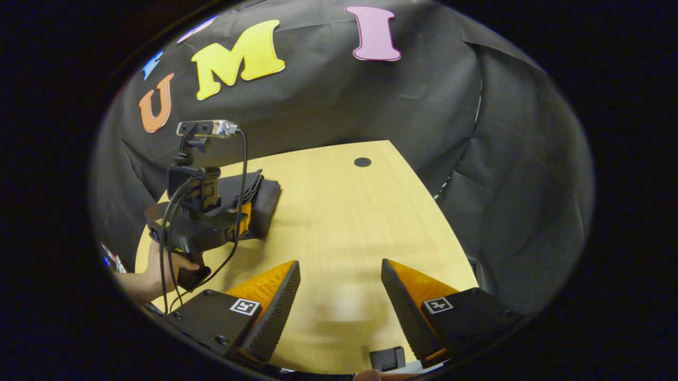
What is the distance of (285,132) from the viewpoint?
56.1 centimetres

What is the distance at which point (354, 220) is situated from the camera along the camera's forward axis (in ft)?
1.19

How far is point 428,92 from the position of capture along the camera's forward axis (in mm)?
474

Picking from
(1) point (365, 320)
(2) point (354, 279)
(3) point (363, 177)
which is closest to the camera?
(1) point (365, 320)

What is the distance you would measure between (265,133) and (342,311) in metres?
0.64

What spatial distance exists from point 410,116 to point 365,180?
37.8 centimetres

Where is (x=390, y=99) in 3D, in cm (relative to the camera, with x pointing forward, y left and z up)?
(50.6, -18.0, 39.1)

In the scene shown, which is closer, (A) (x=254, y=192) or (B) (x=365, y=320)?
(B) (x=365, y=320)

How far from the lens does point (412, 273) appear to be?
111 mm

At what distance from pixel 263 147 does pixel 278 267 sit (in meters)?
0.60

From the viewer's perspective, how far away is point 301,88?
0.44 metres

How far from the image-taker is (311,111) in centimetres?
51.5

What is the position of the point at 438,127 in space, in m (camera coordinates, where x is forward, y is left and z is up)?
(0.586, -0.421, 0.323)

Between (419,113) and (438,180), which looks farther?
(438,180)

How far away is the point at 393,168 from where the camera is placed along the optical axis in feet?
1.62

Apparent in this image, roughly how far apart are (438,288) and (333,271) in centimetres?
22.5

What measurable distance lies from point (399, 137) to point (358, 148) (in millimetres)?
190

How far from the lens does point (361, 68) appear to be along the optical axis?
1.326ft

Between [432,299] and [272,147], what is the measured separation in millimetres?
683

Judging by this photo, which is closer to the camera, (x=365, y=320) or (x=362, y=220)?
(x=365, y=320)

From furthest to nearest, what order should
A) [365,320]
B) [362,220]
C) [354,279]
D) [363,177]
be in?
[363,177] > [362,220] > [354,279] > [365,320]

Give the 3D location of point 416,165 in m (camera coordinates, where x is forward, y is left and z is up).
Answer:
(0.742, -0.363, 0.155)

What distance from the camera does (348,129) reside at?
1.964ft
